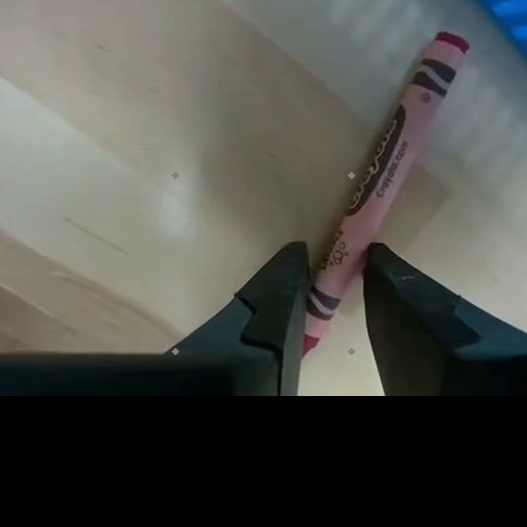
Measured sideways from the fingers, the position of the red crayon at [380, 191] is 0.8 centimeters right.
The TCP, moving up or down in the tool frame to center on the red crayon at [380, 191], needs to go 2.2 centimeters up.
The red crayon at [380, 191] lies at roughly 9.9 centimeters from the camera.
